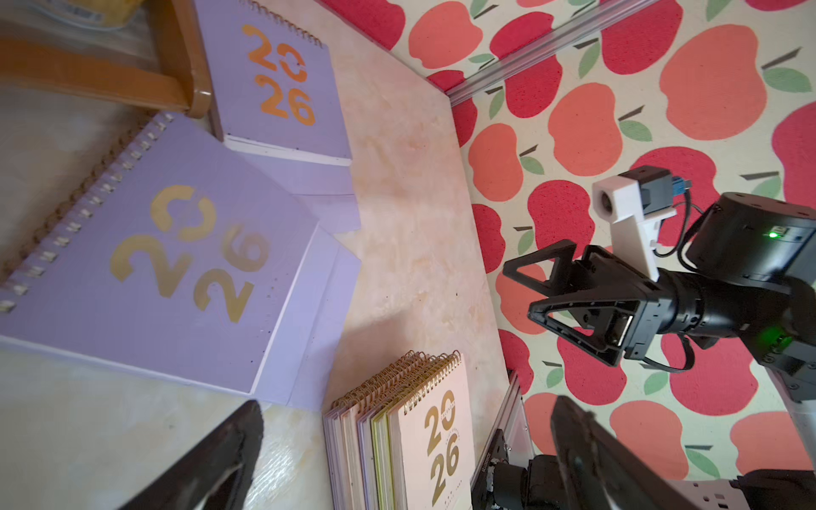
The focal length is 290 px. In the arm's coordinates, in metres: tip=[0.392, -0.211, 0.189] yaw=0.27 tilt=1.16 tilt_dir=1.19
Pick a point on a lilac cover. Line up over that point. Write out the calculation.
Lilac cover: at (86, 314)
Spot straight below the gripper: (197, 386)
Offset right in the image ≈ -0.059 m
Offset up in the image ≈ 0.038 m
Image right, in the arm's axes = (cos(yaw), sin(yaw)) = (cos(0.27), sin(0.27)) = (0.964, 0.267)
Image up, in the arm's axes = (-sin(yaw), cos(yaw)) = (-0.267, 0.964)
Move = offset right · image right + offset up · image up = -0.059 · (0.964, 0.267) + 0.038 · (-0.267, 0.964) = (-0.067, 0.021) m
Target = tip + move = (0.392, -0.211) + (-0.067, 0.021) = (0.325, -0.190) m
Distance to move = √((-0.067)² + 0.021²) = 0.070 m
Lined up to begin with (within 0.02 m)? 0.070 ≥ 0.02, so no
